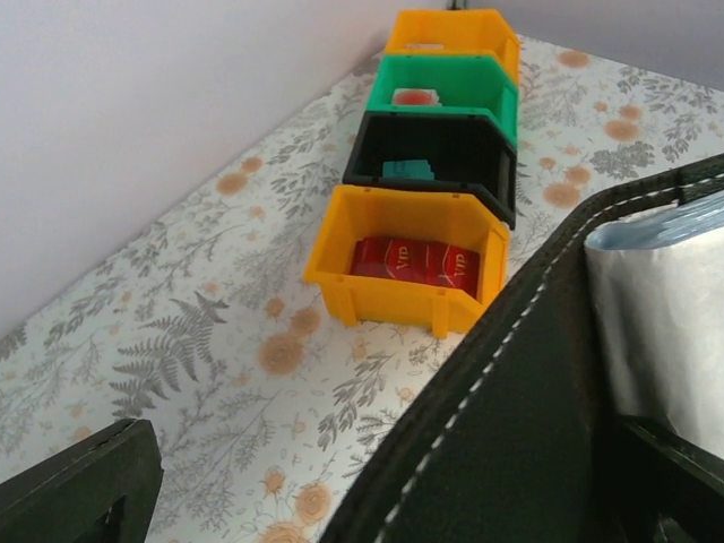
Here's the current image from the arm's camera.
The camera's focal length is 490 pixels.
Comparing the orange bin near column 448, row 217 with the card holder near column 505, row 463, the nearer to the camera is the card holder.
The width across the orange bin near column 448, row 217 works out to 128 mm.
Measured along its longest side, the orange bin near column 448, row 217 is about 183 mm.
